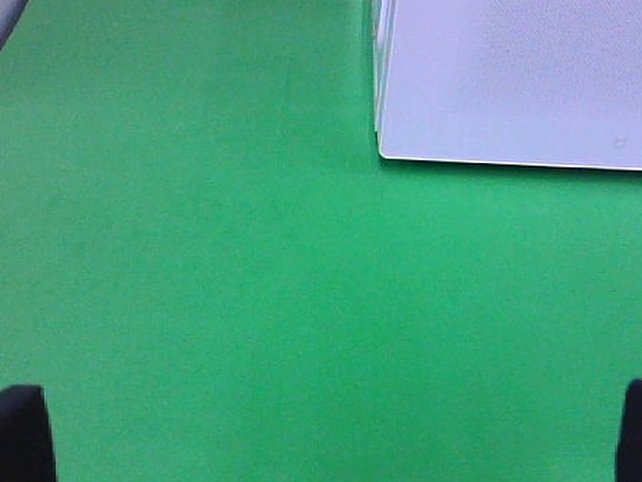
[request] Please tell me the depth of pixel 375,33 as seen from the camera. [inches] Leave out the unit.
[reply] 23.3
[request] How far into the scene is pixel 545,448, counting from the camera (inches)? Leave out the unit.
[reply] 14.9
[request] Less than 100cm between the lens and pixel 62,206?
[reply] Yes
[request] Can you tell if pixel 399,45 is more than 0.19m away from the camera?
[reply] Yes
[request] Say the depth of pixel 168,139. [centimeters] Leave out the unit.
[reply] 55.0
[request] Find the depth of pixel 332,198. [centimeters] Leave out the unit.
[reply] 50.7
